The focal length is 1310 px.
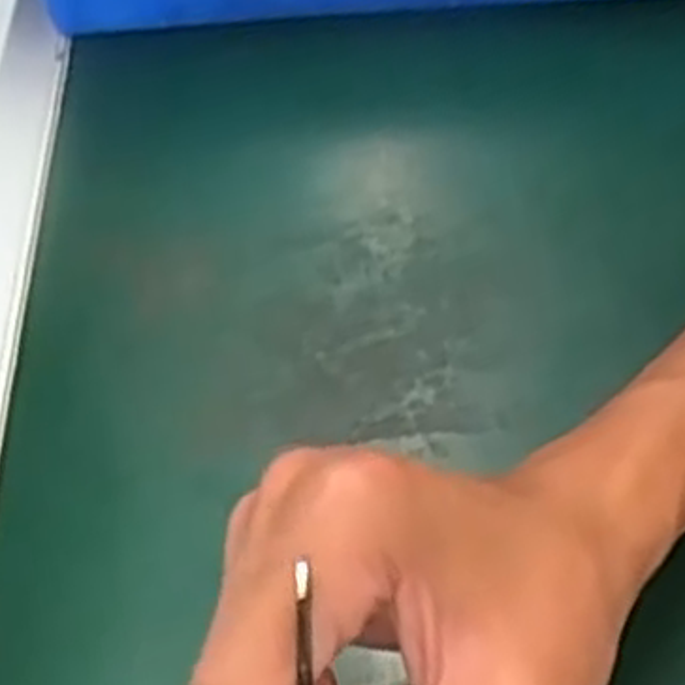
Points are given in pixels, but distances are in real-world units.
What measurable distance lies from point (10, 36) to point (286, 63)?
0.119m

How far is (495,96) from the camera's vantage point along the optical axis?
1.799 ft

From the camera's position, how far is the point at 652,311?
0.461m

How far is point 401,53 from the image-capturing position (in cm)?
55.9

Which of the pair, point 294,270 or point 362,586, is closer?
point 362,586

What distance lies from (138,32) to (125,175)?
3.54 inches

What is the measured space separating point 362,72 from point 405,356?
6.23 inches

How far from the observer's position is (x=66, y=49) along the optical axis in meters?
0.574

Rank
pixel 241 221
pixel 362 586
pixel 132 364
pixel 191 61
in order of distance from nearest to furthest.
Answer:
pixel 362 586, pixel 132 364, pixel 241 221, pixel 191 61

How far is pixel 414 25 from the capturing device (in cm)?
56.2

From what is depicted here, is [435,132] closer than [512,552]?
No

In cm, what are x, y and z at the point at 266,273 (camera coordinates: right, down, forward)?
(-2.8, -2.6, 48.3)

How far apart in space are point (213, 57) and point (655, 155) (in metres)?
0.197

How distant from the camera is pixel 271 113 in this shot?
55.0 cm

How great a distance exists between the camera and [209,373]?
45.5 cm

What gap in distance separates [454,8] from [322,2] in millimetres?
58

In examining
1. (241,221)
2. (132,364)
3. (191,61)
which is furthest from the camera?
(191,61)

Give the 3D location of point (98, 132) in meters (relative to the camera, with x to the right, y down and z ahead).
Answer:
(-0.099, -0.085, 0.528)

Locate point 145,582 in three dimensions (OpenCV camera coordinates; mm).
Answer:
(-61, 74, 416)

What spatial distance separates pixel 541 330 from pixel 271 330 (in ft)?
0.312

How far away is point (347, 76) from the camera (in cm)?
55.7

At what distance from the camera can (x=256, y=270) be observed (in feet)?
1.590

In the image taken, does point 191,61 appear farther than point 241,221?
Yes
